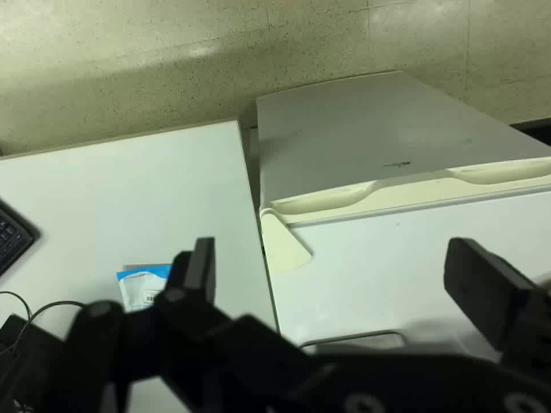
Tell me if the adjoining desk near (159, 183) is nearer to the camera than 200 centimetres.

yes

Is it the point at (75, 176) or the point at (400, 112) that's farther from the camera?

the point at (400, 112)

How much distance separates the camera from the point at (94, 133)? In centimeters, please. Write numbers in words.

one hundred sixty centimetres

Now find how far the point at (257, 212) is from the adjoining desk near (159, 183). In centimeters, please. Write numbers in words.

twenty centimetres

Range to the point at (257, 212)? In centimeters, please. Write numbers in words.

eighty-three centimetres

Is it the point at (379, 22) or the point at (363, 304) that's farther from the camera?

the point at (379, 22)

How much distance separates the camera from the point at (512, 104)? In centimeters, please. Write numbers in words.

one hundred fifty-six centimetres

